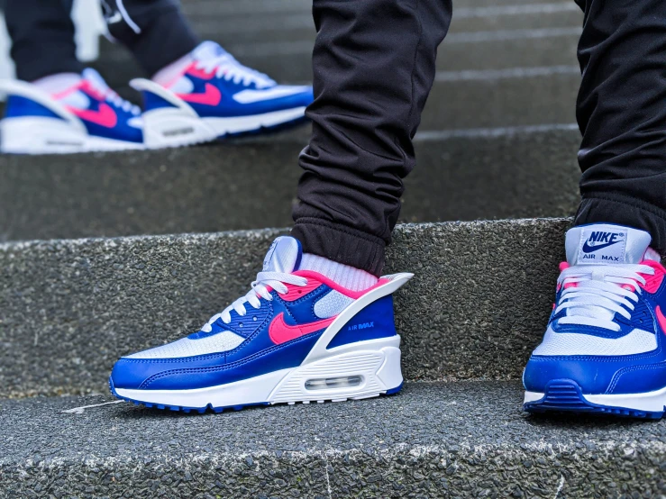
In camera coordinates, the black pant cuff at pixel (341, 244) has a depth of 1.006 m.
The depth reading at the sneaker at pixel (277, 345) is 1.011 m.
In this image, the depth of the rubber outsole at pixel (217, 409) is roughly 1.004 m.
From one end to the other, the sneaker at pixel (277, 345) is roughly 0.290 m.
